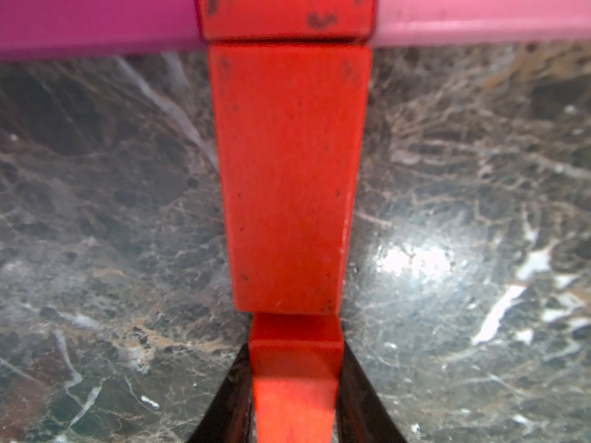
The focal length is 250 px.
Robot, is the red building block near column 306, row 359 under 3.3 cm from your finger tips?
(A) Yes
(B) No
(A) Yes
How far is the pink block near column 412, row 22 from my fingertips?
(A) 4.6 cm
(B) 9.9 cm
(B) 9.9 cm
